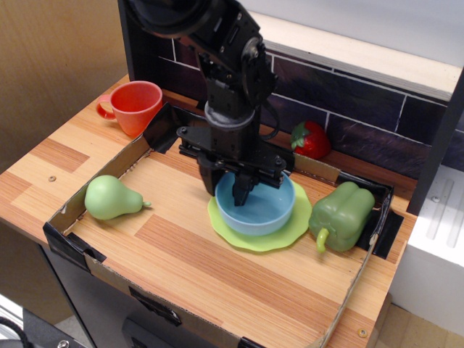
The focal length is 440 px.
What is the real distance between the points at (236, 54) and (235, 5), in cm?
3.4
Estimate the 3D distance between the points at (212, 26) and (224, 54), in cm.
2.0
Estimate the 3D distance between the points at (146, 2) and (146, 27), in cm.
2.0
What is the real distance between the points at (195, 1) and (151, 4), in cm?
2.2
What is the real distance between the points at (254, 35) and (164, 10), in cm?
9.1
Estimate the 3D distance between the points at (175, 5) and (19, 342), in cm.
21.1
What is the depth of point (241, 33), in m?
0.279
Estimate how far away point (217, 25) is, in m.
0.267
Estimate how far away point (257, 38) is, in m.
0.298
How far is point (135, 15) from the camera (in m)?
0.230
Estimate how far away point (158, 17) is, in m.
0.224
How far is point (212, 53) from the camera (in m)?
0.266
